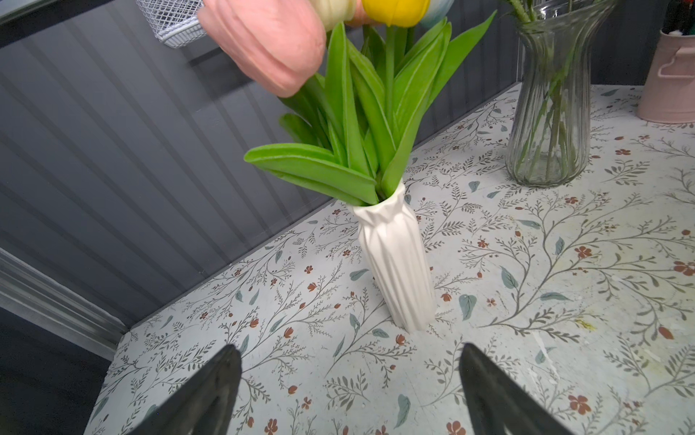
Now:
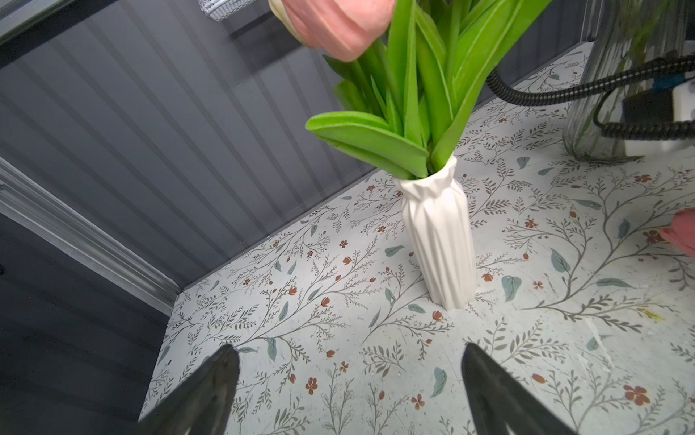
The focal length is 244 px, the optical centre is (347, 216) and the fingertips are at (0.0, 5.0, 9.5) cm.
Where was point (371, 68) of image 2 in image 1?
[317, 102]
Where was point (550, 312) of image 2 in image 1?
[503, 328]
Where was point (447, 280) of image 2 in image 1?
[406, 303]
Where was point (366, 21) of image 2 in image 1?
[293, 63]
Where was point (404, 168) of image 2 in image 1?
[353, 195]
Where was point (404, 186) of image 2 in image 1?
[356, 212]
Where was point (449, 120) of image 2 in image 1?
[393, 151]
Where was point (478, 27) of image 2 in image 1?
[411, 70]
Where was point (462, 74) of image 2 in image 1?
[402, 110]
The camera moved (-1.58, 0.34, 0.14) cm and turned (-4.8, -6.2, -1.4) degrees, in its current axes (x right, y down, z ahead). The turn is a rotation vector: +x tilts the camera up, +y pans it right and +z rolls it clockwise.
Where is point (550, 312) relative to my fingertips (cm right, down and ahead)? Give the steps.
In image 1: (503, 328)
Lens distortion: small
With the camera's turn undone = (503, 328) rotated by (4.8, 6.2, 1.4) degrees = (534, 316)
Disparity in x = 534 - 550 = -16 px
Pixels from centre = 534 - 347 = 187 px
Depth = (focal length * move right - pixels from centre * move ahead) / disparity = (244 * (-1.58) - 187 * 0.14) / (-16) = (-385.52 - 26.18) / (-16) = -411.7 / (-16) = 25.7 cm
Right of the camera ~ 21.5 cm
Down from the camera ~ 9.5 cm
From the fingertips = (right, down, depth) - fingertips = (21.5, 9.5, 25.7) - (0.0, 5.0, 9.5) = (21.5, 4.5, 16.2) cm
Between the fingers? no
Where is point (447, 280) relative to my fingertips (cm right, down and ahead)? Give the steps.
In image 1: (406, 303)
Lens distortion: small
With the camera's turn undone = (406, 303) rotated by (4.8, 6.2, 1.4) degrees = (431, 285)
Disparity in x = 431 - 447 = -16 px
Pixels from centre = 431 - 347 = 84 px
Depth = (focal length * move right - pixels from centre * move ahead) / disparity = (244 * (-1.58) - 84 * 0.14) / (-16) = (-385.52 - 11.76) / (-16) = -397.28 / (-16) = 24.8 cm
Right of the camera ~ 10.2 cm
Down from the camera ~ 6.1 cm
From the fingertips = (right, down, depth) - fingertips = (10.2, 6.1, 24.8) - (0.0, 5.0, 9.5) = (10.2, 1.1, 15.3) cm
Between the fingers? no
